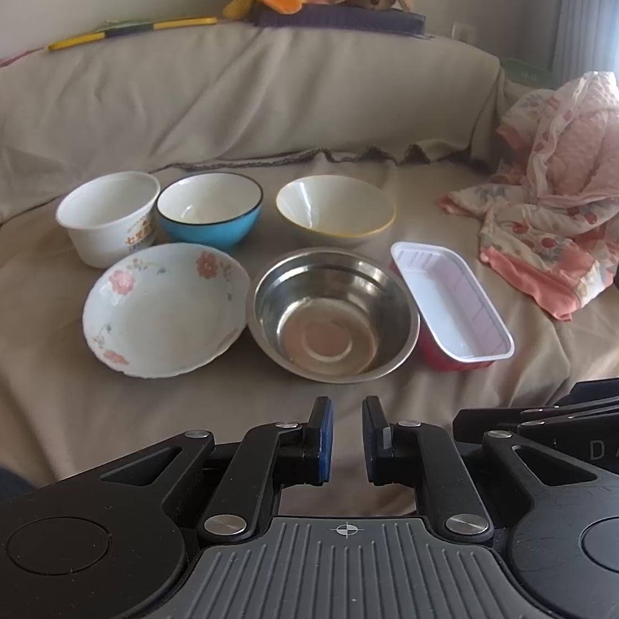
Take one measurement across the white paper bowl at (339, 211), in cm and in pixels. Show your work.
Physical size ~ 15.2 cm
Edge pixels: (277, 206), (395, 214)
Size in the image = sqrt((395 - 277)**2 + (214 - 206)**2) = 118 px
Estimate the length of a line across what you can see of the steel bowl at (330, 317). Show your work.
Physical size ~ 17.0 cm
Edge pixels: (248, 296), (417, 336)
Size in the image = sqrt((417 - 248)**2 + (336 - 296)**2) = 174 px
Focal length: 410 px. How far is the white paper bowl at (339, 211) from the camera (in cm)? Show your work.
Distance from the camera = focal length * physical size / size in the image = 410 * 15.2 / 118 = 52.8 cm
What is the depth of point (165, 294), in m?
0.446
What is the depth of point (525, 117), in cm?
69.8
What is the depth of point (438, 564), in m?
0.051
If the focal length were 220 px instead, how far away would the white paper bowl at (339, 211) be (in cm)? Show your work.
Distance from the camera = focal length * physical size / size in the image = 220 * 15.2 / 118 = 28.3 cm
